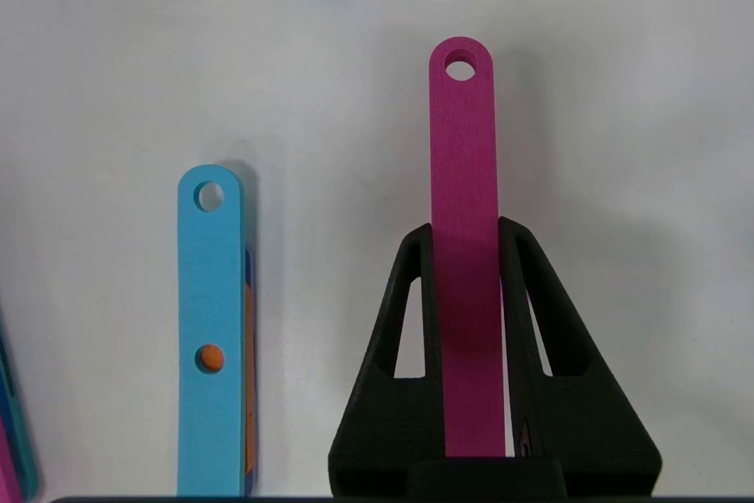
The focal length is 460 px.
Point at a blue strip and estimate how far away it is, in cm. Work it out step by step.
Position in the image: (210, 334)
Edge pixels: (178, 330), (243, 330)
Apparent size = 243 - 178 = 65 px
Physical size ~ 2.0 cm
Depth = focal length * physical size / apparent size = 460 * 2.0 / 65 = 14.2 cm
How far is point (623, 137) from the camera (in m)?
0.144
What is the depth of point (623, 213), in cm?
14.4
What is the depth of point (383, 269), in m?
0.148
